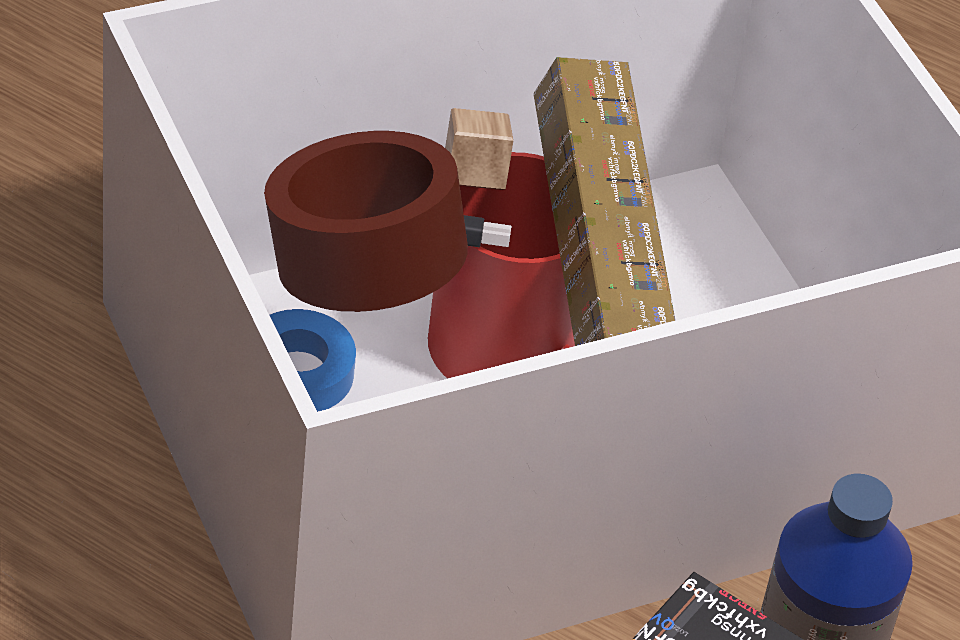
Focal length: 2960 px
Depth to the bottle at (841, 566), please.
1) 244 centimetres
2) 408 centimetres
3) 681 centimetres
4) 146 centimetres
4
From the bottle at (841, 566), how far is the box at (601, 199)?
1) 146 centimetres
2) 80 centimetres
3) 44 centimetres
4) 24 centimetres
4
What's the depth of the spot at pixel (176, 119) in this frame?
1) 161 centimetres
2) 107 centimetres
1
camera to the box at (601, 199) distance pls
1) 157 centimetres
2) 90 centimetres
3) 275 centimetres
1
